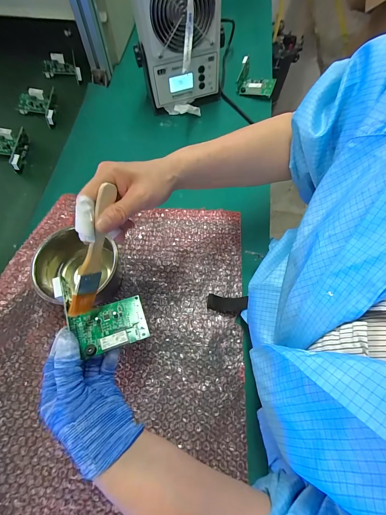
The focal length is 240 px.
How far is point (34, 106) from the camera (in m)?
0.572
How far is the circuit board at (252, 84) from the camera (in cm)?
60.8
